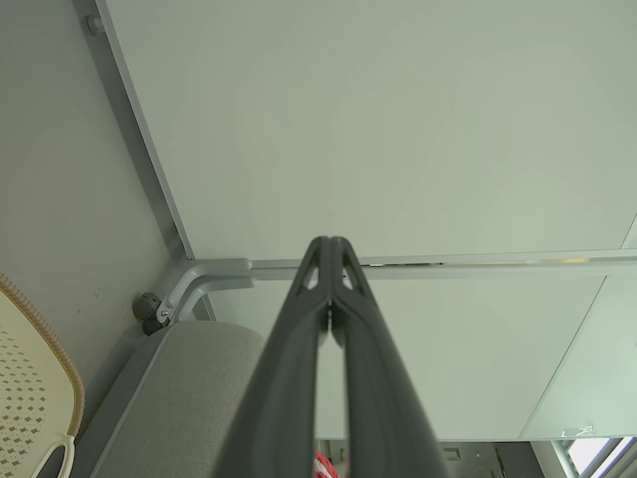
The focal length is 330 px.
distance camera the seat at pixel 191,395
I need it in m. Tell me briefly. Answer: From the viewpoint of this photo, the seat at pixel 191,395 is 0.604 meters away.
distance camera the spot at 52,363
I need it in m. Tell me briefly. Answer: From the viewpoint of this photo, the spot at 52,363 is 0.417 meters away.
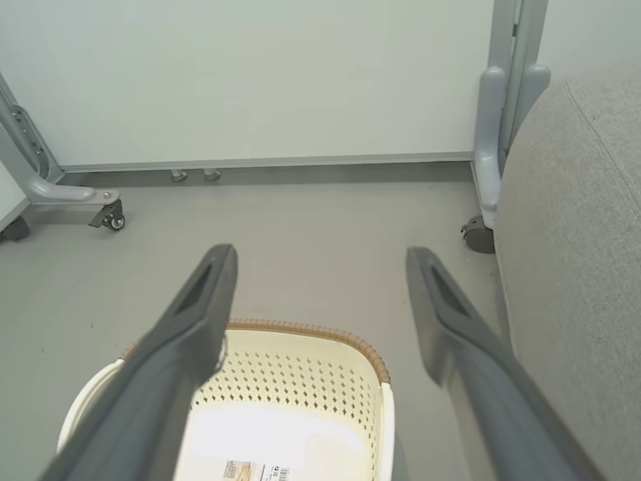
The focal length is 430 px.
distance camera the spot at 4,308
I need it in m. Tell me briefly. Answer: From the viewpoint of this photo, the spot at 4,308 is 0.779 meters away.
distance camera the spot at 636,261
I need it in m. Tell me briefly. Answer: From the viewpoint of this photo, the spot at 636,261 is 0.272 meters away.
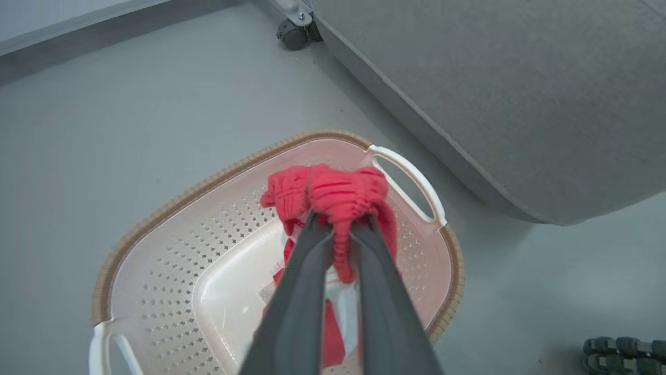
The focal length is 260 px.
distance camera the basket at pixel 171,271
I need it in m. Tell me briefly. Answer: From the viewpoint of this photo, the basket at pixel 171,271 is 0.265 meters away.
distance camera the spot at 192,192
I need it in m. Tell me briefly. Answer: From the viewpoint of this photo, the spot at 192,192 is 0.237 meters away.
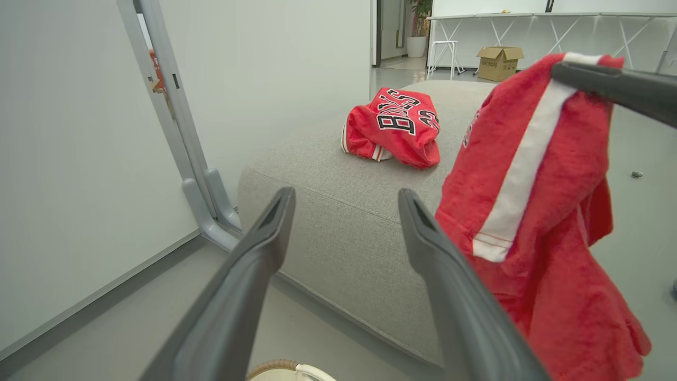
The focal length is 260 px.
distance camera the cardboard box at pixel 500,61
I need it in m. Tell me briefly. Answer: From the viewpoint of this photo, the cardboard box at pixel 500,61 is 3.020 meters away.
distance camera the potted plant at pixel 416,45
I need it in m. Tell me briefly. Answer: From the viewpoint of this photo, the potted plant at pixel 416,45 is 4.945 meters away.
